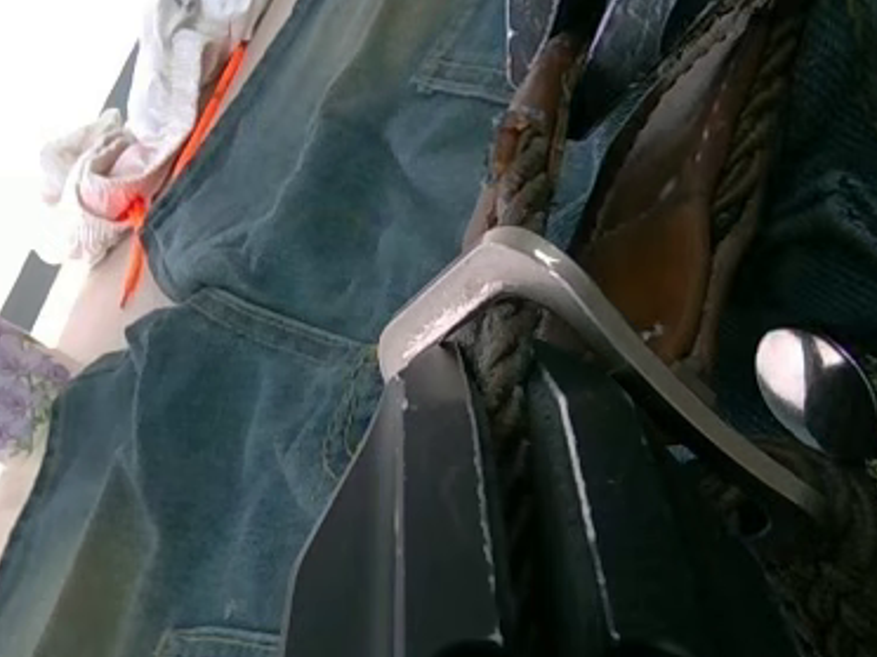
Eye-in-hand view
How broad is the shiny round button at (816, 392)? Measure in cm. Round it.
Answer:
1 cm
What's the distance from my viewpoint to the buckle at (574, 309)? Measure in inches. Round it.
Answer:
3 in
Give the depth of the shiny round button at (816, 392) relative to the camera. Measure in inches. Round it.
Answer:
4 in
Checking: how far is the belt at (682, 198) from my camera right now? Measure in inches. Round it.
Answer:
4 in
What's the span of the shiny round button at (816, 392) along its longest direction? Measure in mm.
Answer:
17 mm
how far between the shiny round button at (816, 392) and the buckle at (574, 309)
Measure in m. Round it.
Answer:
0.03 m
